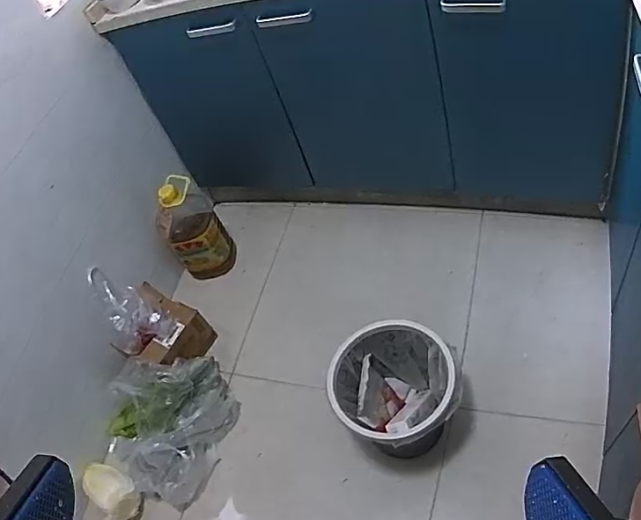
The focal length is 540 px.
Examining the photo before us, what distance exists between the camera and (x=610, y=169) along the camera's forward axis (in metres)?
1.195

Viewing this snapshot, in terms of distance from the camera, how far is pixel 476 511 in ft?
3.391

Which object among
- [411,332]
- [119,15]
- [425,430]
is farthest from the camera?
[119,15]

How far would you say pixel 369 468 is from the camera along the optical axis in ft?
3.798

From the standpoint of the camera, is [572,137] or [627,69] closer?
[627,69]

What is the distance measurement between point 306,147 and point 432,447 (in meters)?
0.839

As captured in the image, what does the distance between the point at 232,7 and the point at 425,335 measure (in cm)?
82.4

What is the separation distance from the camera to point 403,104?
48.84 inches

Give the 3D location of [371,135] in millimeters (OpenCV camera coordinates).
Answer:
(129, -317, 1358)

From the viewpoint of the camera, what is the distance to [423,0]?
0.991 metres

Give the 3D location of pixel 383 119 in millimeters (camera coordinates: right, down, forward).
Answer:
(155, -346, 1299)

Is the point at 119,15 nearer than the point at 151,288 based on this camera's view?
Yes

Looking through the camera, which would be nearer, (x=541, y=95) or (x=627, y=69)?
(x=627, y=69)

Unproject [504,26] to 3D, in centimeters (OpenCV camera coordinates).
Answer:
(37.2, -47.4, 98.0)

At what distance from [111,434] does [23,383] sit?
0.346 m

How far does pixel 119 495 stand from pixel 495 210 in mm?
1257

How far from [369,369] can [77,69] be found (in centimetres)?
99.8

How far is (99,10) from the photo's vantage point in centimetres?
121.5

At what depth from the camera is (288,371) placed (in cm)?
136.9

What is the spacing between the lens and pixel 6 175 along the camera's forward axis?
1.030 metres

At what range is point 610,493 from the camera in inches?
31.83

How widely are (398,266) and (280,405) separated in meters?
0.490

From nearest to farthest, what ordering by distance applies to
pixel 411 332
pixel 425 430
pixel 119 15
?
pixel 425 430, pixel 411 332, pixel 119 15
